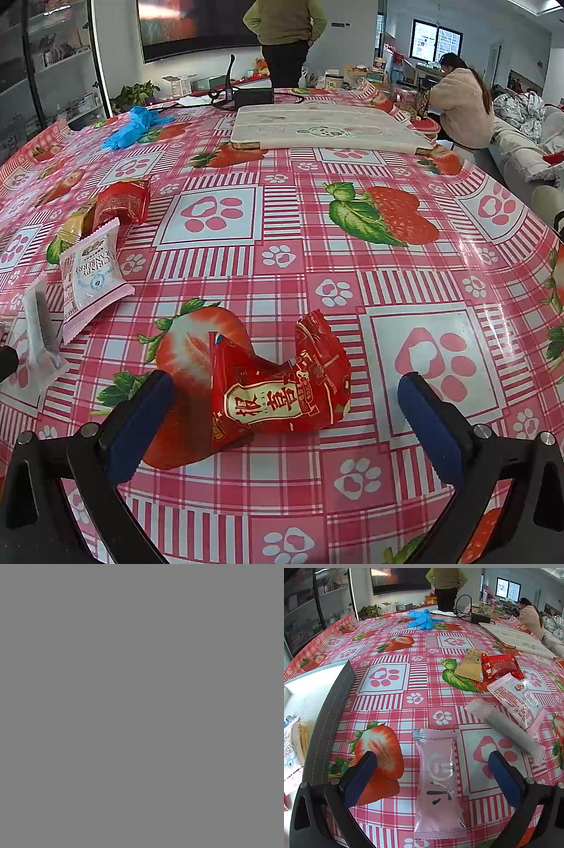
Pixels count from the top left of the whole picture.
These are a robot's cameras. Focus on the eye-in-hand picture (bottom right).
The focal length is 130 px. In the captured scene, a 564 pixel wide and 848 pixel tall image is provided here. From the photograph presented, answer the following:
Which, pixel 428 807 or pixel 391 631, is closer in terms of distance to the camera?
pixel 428 807

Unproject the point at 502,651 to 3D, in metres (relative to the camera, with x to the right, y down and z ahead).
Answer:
(0.167, -0.125, 0.234)

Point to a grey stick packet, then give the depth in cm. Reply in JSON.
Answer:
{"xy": [506, 728], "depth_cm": 11.3}

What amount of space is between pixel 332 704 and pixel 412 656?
152mm

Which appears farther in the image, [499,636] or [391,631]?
[391,631]

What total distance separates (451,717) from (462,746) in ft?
0.11

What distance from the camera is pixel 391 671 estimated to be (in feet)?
0.63

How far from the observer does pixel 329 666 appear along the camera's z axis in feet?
0.54

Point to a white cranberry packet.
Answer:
(287, 751)

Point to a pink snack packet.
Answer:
(439, 781)

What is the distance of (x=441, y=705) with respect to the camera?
0.15 meters

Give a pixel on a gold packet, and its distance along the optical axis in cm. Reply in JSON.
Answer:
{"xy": [471, 665], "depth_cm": 17.1}

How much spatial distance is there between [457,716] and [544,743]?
4.57 inches

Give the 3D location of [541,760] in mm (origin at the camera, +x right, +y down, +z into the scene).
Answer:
(126, 56, 92)

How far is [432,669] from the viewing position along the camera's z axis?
190 millimetres

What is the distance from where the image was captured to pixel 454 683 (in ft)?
0.56

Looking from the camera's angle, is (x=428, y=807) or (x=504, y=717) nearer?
(x=428, y=807)

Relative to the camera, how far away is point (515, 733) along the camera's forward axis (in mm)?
108

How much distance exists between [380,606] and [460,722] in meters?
2.33

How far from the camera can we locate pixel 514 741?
109 mm

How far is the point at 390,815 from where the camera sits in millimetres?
78
